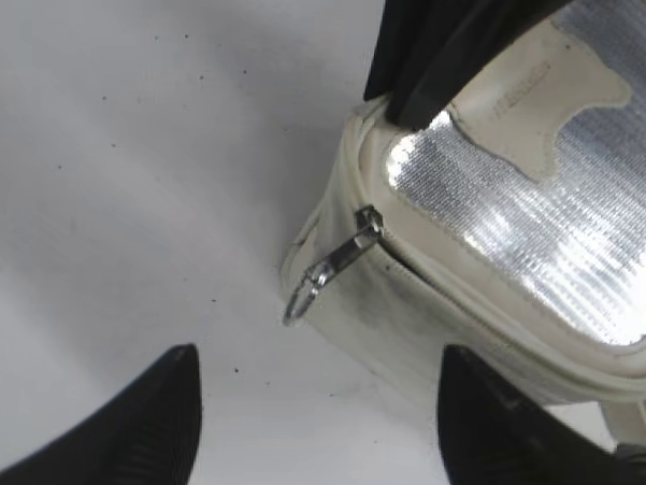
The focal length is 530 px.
Question: Tell me the distance from the camera to the bag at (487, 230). Answer in a sentence.
Answer: The distance from the camera to the bag is 7.2 in.

Question: In this wrist-cam shot, is the bag on the left or the right side of the fingers? Answer in a sentence.
Answer: Relative to my fingers, the bag is on my right.

